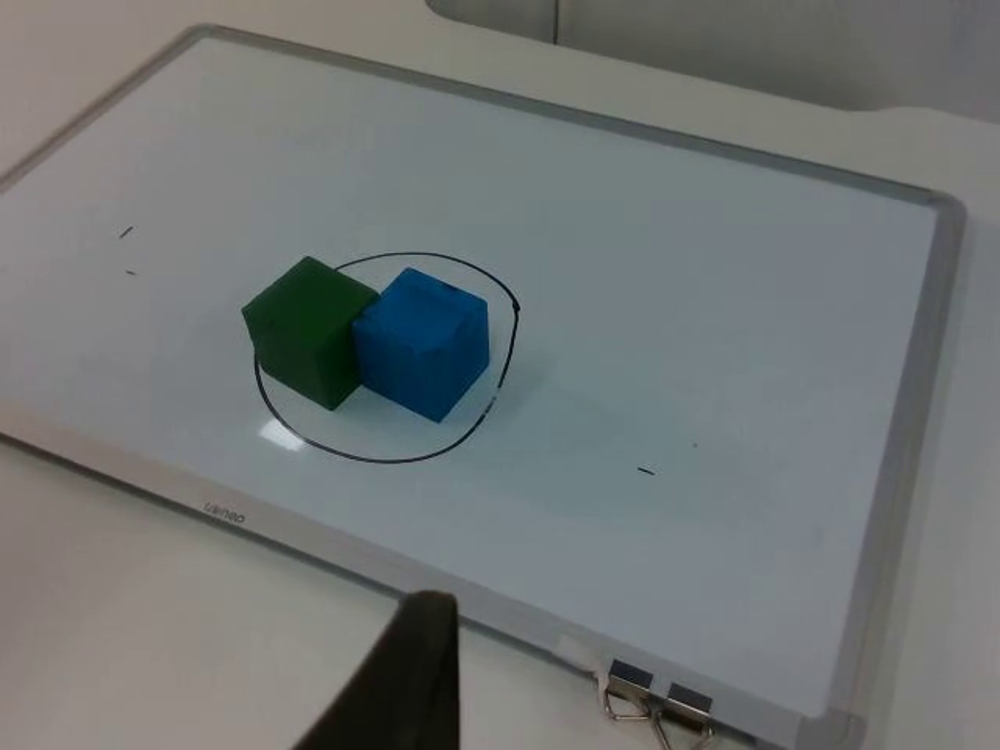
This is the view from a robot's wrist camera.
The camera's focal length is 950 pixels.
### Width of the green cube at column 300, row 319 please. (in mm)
Best guess: 56 millimeters.

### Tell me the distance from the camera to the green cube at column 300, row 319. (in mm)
Roughly 469 millimeters.

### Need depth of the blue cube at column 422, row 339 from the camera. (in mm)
About 455 millimeters.

